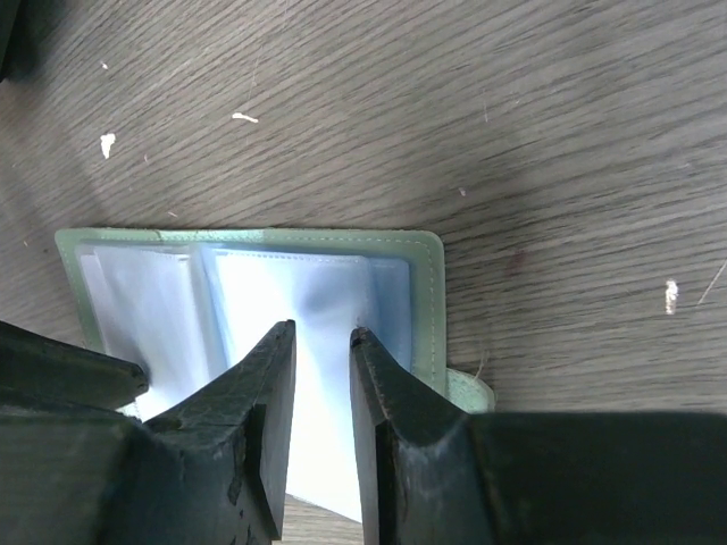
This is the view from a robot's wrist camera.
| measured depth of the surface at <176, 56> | 152mm |
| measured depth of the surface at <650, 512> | 31mm |
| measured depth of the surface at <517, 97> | 117mm |
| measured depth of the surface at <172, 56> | 153mm |
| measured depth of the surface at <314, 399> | 164mm |
